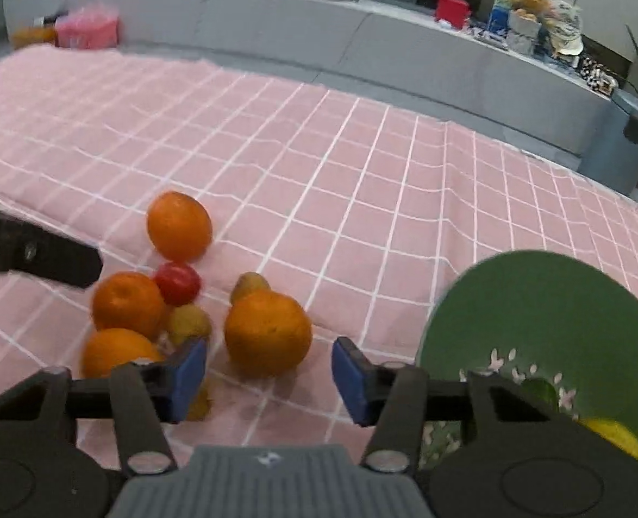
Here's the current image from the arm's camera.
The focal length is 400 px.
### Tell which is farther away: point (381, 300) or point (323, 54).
point (323, 54)

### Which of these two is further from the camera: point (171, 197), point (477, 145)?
point (477, 145)

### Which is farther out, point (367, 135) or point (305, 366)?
point (367, 135)

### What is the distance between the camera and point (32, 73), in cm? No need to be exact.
46

